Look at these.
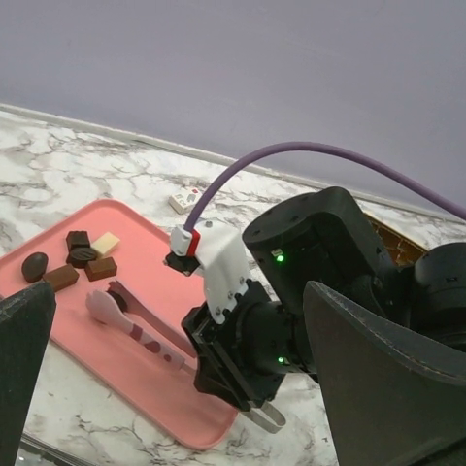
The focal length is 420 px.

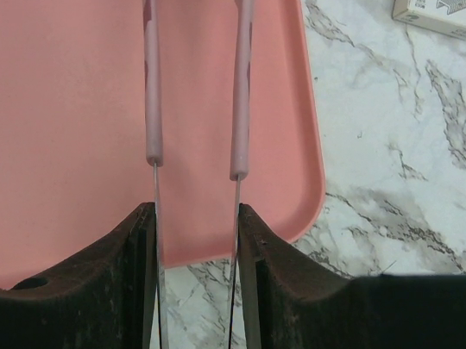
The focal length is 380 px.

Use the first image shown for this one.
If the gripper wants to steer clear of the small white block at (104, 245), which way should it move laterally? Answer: right
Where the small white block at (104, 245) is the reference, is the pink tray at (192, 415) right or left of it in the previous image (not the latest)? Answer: right
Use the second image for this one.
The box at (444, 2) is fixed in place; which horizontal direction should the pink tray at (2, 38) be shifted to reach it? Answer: right
